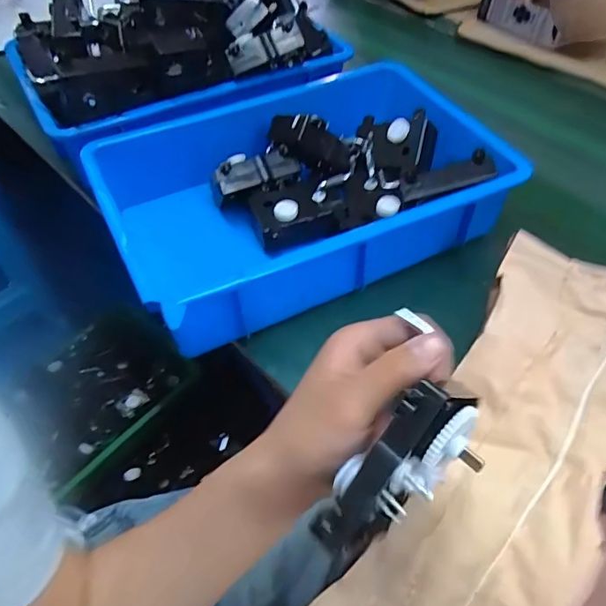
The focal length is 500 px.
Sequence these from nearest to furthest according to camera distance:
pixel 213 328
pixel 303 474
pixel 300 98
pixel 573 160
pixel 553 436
pixel 303 474
pixel 553 436
pixel 213 328
pixel 300 98
pixel 573 160

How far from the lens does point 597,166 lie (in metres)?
0.702

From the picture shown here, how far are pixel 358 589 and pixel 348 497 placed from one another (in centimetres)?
15.0

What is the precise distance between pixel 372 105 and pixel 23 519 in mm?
558

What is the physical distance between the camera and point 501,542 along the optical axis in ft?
1.174

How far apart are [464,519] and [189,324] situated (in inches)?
10.62

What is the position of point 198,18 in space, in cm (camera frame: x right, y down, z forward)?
(-13.7, -37.5, 65.8)

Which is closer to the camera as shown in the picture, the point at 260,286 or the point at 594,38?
the point at 260,286

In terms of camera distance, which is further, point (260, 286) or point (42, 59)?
point (42, 59)

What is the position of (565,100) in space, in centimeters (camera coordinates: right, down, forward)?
(42.2, -32.6, 78.4)

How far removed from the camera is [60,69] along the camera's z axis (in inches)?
22.14

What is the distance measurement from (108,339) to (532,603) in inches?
39.07

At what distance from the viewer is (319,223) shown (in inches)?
21.62

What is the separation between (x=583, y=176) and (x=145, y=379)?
0.884 meters

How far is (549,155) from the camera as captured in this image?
0.723 metres

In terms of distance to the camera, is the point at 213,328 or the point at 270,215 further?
the point at 270,215

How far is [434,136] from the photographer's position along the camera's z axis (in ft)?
1.928

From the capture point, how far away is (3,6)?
104.3 centimetres

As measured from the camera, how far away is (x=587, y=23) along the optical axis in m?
0.945

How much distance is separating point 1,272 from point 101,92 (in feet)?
2.841

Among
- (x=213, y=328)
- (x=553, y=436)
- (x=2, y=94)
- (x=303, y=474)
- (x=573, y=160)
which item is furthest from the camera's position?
(x=2, y=94)

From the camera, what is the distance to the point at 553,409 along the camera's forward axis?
39.7 cm

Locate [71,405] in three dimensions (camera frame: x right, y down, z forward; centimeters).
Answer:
(-46.9, 20.7, 103.6)
